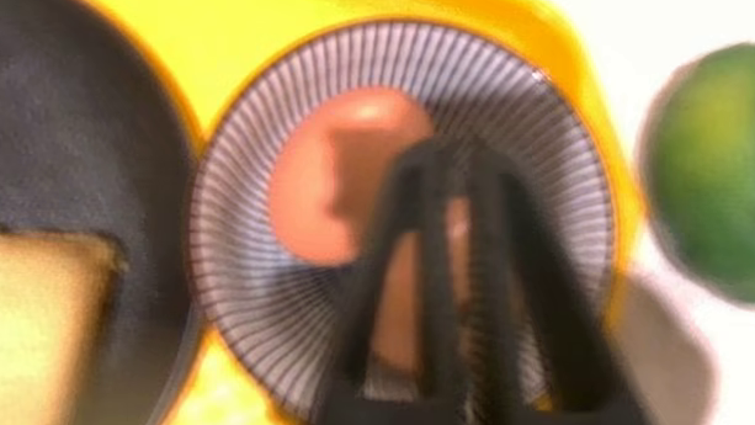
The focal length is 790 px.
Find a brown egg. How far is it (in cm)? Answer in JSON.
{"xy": [350, 139], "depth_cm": 21.7}
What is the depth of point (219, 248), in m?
0.215
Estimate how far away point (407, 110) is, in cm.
22.1
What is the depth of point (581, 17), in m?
0.313
